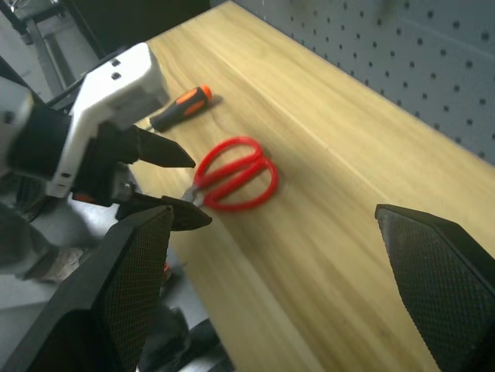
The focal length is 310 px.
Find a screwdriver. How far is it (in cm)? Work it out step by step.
Location: (196, 98)
Opposite edges: (174, 102), (184, 118)
Apparent span = sqrt((184 - 174)^2 + (118 - 102)^2) = 19 px
True span ≈ 2.3 cm
Depth = focal length * true span / apparent span = 310 * 2.3 / 19 = 37.5 cm
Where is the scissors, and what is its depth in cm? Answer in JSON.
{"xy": [250, 166], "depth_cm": 33.2}
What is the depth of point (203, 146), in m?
0.360
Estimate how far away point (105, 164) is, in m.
0.203
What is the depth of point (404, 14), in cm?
27.0
